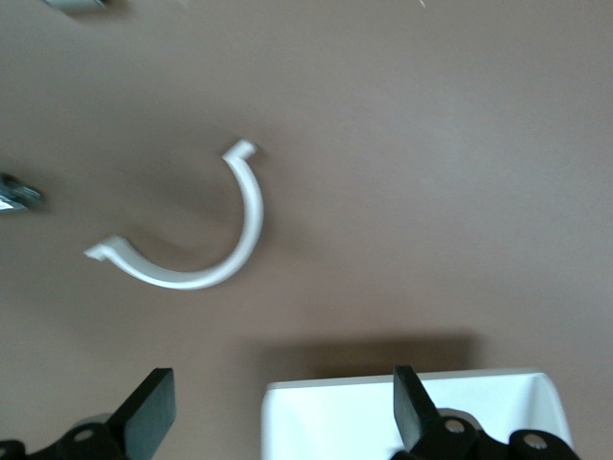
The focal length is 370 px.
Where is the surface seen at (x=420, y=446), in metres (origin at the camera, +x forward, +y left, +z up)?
(0.096, -0.029, -0.055)

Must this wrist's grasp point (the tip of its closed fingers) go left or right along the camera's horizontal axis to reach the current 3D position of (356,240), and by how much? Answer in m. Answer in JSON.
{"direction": "right", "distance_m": 0.059}

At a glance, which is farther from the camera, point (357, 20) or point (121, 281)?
point (121, 281)

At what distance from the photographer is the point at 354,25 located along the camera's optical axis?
32.6cm

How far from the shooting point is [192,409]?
1.451 feet

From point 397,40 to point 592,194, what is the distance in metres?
0.245

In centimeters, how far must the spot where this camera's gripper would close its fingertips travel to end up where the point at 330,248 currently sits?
22.7

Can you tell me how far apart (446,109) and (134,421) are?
0.342m

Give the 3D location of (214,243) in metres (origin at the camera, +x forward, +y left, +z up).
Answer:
(0.383, 0.098, -0.010)

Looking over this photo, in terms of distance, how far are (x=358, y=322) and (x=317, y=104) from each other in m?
0.231

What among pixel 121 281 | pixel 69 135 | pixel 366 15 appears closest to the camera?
pixel 366 15

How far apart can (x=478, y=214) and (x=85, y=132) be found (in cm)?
39.3

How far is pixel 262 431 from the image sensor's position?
1.479 feet

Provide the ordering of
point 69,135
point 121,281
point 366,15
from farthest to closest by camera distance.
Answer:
point 121,281 > point 69,135 > point 366,15

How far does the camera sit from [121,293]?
1.313 ft

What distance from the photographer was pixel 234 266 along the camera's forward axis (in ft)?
1.227

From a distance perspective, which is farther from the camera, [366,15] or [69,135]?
[69,135]

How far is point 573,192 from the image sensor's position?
366mm

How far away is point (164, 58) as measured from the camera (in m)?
0.334

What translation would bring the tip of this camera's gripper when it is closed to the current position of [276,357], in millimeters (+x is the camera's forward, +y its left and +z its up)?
(257, 27, -78)

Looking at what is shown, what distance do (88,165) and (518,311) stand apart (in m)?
0.473

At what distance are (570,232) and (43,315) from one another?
57.2 cm

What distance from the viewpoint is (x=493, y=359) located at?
41.9 centimetres

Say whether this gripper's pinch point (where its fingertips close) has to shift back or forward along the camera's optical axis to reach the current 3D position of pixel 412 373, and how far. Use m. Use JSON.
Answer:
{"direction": "back", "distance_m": 0.025}

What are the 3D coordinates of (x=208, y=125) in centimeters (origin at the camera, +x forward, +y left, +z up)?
(35.0, 9.6, 10.3)

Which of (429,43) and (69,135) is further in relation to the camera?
(69,135)

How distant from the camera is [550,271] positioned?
1.279 ft
